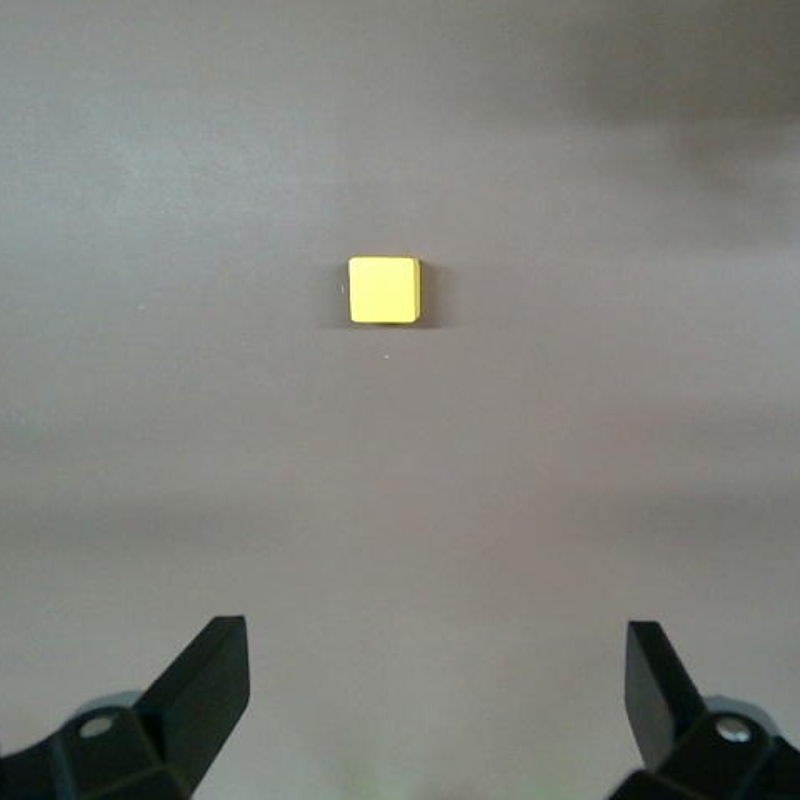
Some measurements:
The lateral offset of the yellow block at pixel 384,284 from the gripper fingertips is 0.064m to the left.
